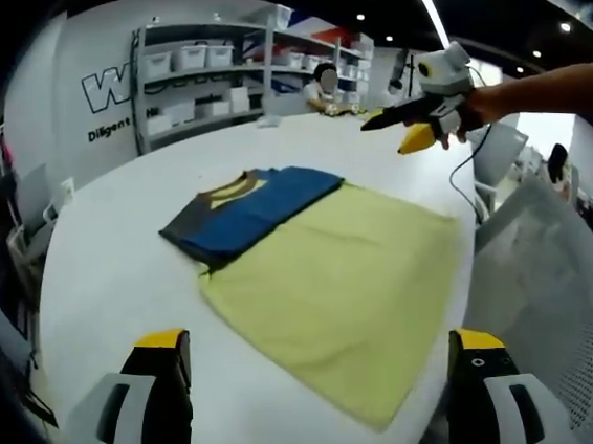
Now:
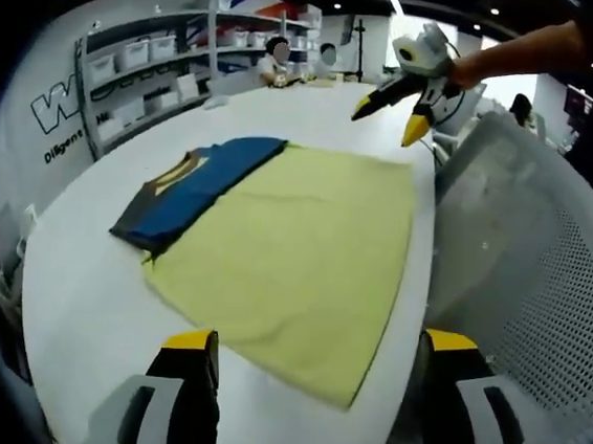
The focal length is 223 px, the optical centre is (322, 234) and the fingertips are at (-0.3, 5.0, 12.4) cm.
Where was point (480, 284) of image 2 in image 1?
[504, 332]
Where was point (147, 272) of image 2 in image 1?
[203, 285]
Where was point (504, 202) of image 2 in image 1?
[532, 254]
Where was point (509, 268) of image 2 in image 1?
[528, 321]
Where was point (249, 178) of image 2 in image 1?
[308, 211]
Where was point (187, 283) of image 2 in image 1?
[245, 303]
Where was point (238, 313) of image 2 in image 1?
[294, 339]
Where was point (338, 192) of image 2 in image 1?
[391, 238]
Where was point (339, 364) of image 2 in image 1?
[380, 393]
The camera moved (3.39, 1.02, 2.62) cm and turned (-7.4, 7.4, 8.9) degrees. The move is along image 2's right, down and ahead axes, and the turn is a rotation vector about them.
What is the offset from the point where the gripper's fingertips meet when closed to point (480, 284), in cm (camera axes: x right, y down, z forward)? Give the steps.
Same point in image 1: (504, 332)
Lens distortion: too large to triangulate
Depth ~ 15.5 cm
Right of the camera ~ 13.7 cm
Down from the camera ~ 4.3 cm
Offset = (right, down, depth) - fingertips = (13.7, 4.3, 15.5) - (-0.3, 5.0, 12.4) = (14.0, -0.7, 3.1) cm
Between the fingers? no
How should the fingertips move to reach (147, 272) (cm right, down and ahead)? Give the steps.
Same point in image 1: (203, 285)
Lens distortion: too large to triangulate
Depth ~ 18.4 cm
Right of the camera ~ -19.1 cm
Down from the camera ~ 4.2 cm
Offset = (right, down, depth) - fingertips = (-19.1, 4.2, 18.4) - (-0.3, 5.0, 12.4) = (-18.8, -0.8, 6.0) cm
Between the fingers? no
